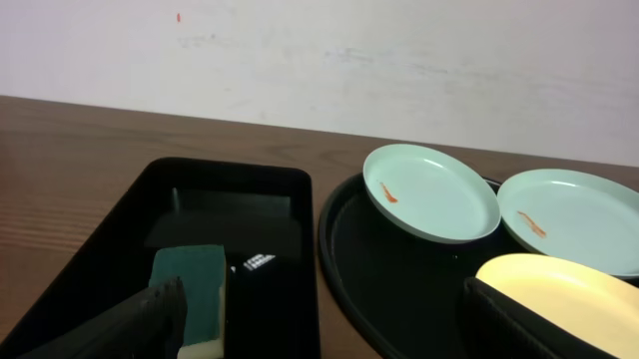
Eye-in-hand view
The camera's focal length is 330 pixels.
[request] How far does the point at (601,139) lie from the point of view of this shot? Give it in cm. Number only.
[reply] 64.0
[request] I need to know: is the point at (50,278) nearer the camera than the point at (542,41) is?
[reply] Yes.
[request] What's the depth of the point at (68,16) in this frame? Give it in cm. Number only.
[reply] 51.8
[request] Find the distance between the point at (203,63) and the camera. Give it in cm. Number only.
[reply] 55.2
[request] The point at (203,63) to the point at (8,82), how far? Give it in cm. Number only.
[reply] 35.1
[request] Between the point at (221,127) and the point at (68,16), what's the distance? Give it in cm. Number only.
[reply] 29.2
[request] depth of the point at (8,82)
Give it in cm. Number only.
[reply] 56.7
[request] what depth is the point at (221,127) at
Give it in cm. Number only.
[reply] 58.1
